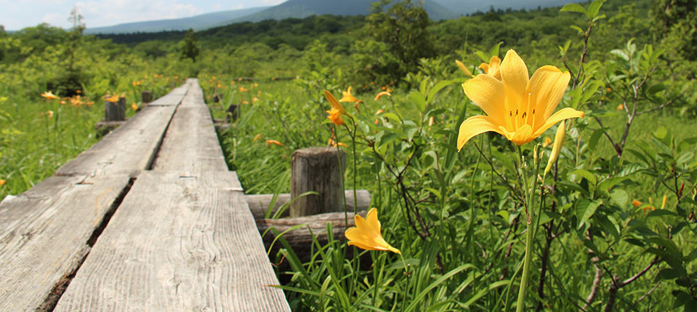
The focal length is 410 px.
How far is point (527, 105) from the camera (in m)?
0.360
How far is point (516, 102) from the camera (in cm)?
36.5
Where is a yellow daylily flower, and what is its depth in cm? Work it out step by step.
Pixel: (516, 102)
Edges: (460, 125), (566, 87)
Apparent size = √((566 - 460)² + (125 - 87)²) = 113 px
Actual size ≈ 9.7 cm
Depth = focal length × actual size / apparent size = 410 × 9.7 / 113 = 35.2 cm
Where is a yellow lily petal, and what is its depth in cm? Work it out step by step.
Pixel: (514, 80)
Edges: (511, 49), (514, 111)
Apparent size = √((514 - 511)² + (111 - 49)²) = 62 px
Actual size ≈ 5.4 cm
Depth = focal length × actual size / apparent size = 410 × 5.4 / 62 = 35.7 cm
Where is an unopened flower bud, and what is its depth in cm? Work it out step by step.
Pixel: (556, 145)
Edges: (546, 173), (565, 120)
Apparent size = √((565 - 546)² + (173 - 120)²) = 56 px
Actual size ≈ 4.7 cm
Depth = focal length × actual size / apparent size = 410 × 4.7 / 56 = 34.4 cm
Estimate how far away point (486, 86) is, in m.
0.357
